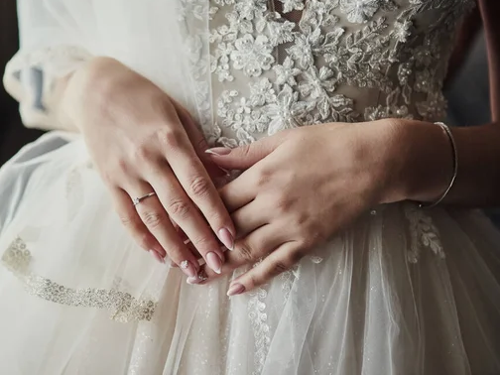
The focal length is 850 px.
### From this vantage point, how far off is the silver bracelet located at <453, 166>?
Somewhere near 620 mm.

